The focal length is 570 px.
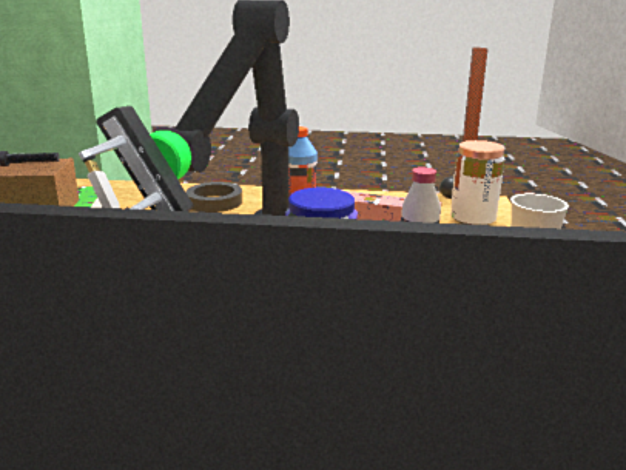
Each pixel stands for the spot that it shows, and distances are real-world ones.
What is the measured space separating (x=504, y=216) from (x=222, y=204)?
50.8 cm

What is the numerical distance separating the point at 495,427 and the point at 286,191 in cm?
52.8

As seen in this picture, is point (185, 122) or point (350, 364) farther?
point (185, 122)

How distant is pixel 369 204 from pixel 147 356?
579 mm

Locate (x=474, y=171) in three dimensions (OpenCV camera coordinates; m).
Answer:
(0.266, -0.105, 0.944)

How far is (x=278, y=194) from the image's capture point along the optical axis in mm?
901

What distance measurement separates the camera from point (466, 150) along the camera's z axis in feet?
3.10

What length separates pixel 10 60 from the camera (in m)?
1.61

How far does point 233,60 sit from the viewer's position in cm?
75.6

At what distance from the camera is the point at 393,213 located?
3.203 ft

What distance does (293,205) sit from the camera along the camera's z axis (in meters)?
0.67

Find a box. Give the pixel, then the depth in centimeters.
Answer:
(33, 184), 87.9 centimeters

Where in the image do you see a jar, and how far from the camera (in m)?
(477, 182), 0.948 m

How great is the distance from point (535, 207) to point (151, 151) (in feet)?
1.80

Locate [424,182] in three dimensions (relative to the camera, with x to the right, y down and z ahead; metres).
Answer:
(0.143, -0.068, 0.731)

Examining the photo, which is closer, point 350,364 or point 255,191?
point 350,364

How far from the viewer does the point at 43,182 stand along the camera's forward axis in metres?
0.88

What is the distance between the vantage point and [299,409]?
1.580 feet
